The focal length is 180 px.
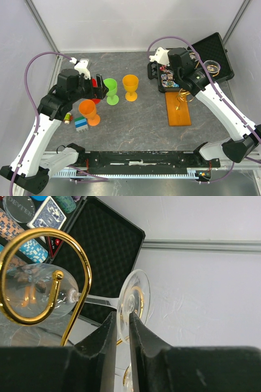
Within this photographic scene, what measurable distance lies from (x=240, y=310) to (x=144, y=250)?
1.267 feet

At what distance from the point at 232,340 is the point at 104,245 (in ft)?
1.414

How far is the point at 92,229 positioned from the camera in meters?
0.499

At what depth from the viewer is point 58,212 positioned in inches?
16.13

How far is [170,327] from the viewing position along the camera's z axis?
0.529 m

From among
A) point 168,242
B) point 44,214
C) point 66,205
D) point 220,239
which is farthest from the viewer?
point 168,242

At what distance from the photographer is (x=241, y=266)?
542mm

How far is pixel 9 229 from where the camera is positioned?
310 mm

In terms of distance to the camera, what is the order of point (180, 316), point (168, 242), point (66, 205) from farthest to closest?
1. point (168, 242)
2. point (180, 316)
3. point (66, 205)

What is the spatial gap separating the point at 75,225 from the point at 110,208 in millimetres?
126

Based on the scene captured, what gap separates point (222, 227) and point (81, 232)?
41.4 centimetres

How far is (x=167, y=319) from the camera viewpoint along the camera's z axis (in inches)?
21.42

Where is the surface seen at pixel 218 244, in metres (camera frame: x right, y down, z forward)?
(0.284, -0.160, 0.581)

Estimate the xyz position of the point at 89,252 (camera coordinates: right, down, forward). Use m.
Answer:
(-0.113, -0.115, 0.487)

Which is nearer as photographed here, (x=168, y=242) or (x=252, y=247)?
(x=252, y=247)

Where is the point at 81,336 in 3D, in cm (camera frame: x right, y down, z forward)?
(-16.7, 14.6, 60.4)

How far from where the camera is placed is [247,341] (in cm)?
45.1

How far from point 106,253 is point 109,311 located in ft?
0.555

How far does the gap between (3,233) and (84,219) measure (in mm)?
229

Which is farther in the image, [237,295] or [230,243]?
[230,243]

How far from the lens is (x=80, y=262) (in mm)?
467

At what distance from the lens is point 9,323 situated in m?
0.400

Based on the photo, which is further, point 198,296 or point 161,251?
point 161,251
